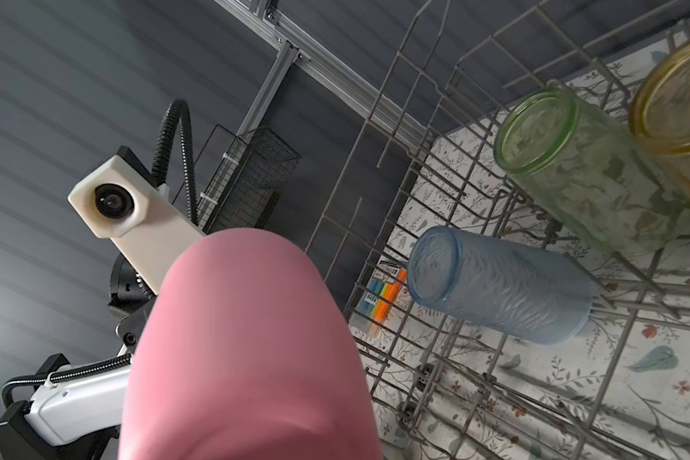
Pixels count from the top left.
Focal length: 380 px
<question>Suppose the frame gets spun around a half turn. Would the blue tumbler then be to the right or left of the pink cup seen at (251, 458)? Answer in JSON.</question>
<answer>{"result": "left"}</answer>
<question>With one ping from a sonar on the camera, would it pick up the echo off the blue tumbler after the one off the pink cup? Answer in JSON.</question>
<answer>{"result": "yes"}</answer>
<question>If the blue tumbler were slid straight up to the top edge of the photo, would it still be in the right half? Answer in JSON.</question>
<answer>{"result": "yes"}</answer>
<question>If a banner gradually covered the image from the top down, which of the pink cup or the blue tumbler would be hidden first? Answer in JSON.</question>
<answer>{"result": "the blue tumbler"}</answer>
